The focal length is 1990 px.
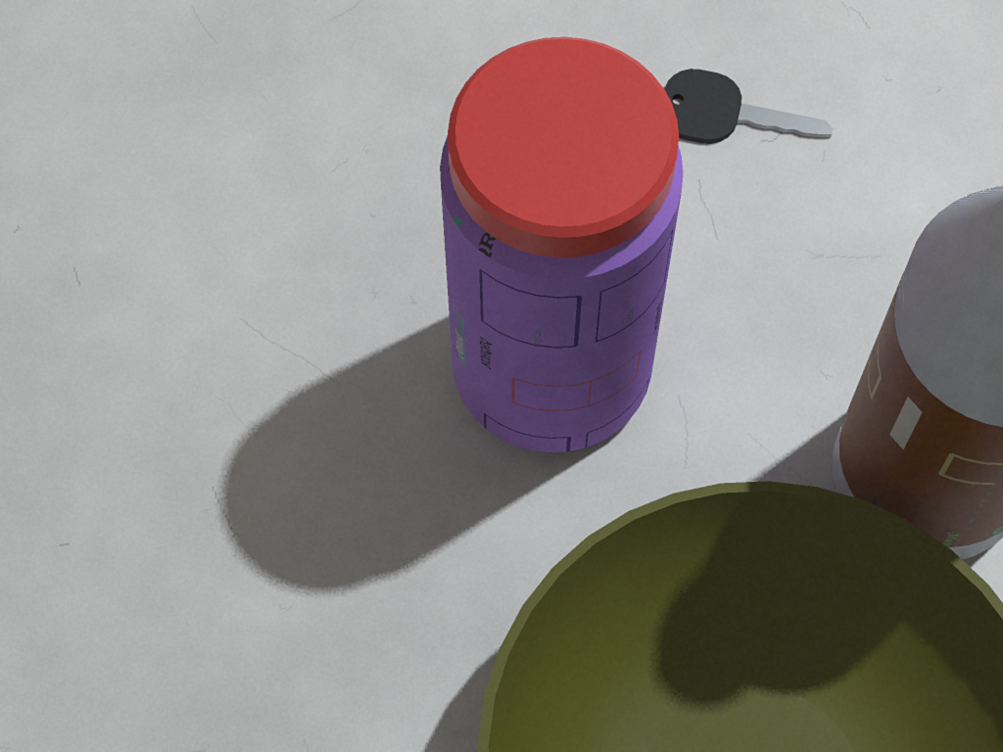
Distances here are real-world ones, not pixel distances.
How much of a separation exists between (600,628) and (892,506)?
0.302 ft

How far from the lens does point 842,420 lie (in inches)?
24.64

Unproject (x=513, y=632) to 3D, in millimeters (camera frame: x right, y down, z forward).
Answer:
(3, 71, 549)

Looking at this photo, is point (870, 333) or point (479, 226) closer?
point (479, 226)

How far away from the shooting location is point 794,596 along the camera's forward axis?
1.926 ft

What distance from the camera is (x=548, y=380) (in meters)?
0.564

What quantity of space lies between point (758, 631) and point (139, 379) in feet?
0.688

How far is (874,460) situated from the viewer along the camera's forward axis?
570 millimetres

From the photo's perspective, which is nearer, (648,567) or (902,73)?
(648,567)

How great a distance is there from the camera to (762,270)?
64.7cm

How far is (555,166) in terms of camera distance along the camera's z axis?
495 millimetres

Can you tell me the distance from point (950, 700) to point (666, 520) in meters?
0.097

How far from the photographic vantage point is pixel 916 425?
0.530 metres

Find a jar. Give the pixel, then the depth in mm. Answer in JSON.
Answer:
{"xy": [558, 239], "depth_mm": 490}

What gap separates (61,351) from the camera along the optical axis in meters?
0.637

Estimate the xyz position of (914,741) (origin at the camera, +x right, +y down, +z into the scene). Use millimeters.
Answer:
(120, 106, 576)

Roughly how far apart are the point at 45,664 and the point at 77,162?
0.565ft

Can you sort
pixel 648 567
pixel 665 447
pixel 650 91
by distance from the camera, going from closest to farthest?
1. pixel 650 91
2. pixel 648 567
3. pixel 665 447
